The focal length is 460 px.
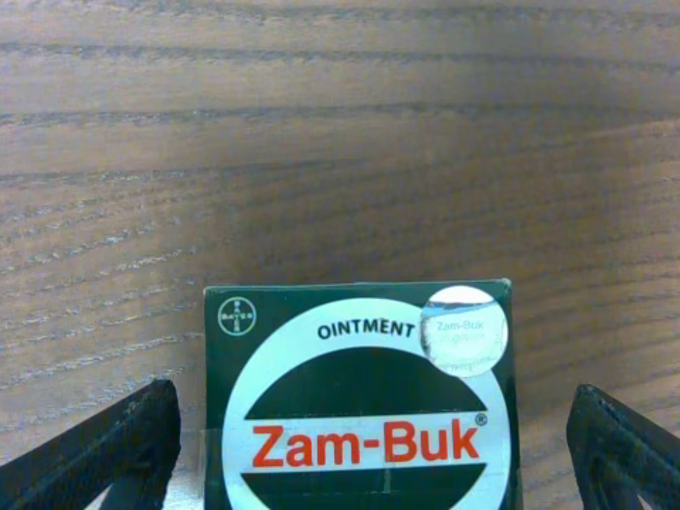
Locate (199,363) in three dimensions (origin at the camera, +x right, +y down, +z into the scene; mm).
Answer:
(-35, 27, 116)

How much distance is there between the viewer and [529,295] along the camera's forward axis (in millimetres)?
115

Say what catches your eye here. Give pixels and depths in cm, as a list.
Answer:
- Zam-Buk box (363, 425): 8.6 cm

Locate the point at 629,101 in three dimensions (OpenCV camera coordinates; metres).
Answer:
(0.079, -0.042, 0.119)

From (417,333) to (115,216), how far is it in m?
0.083

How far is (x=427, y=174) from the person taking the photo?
119 millimetres

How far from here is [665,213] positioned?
0.380 feet

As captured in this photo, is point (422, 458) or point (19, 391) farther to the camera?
point (19, 391)

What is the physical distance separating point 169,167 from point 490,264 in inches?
3.41

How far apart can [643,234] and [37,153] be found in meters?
0.160

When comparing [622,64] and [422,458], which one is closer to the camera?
[422,458]

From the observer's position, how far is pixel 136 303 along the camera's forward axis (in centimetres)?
11.8

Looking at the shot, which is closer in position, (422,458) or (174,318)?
(422,458)

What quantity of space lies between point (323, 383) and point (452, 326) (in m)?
0.027

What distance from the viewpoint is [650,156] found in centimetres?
11.8

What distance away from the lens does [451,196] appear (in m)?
0.118

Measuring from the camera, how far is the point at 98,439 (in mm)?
76

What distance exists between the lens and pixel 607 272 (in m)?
0.115
